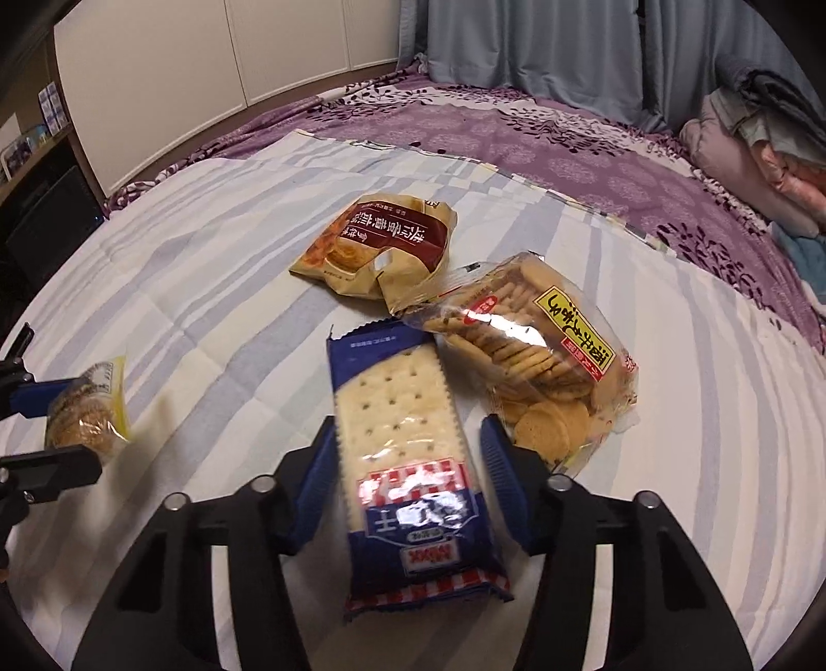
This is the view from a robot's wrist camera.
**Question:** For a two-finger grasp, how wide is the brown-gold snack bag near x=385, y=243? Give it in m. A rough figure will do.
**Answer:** 0.07

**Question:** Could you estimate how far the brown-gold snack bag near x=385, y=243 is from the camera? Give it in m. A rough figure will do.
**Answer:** 0.16

